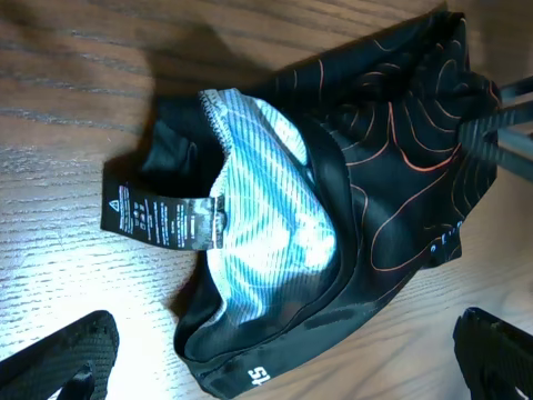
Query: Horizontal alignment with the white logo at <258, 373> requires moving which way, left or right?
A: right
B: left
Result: B
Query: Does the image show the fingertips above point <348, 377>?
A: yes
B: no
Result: A
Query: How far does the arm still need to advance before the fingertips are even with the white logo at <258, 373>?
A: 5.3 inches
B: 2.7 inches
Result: B
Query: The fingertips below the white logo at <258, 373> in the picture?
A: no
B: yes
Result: A
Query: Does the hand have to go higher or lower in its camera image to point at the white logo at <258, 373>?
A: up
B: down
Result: B
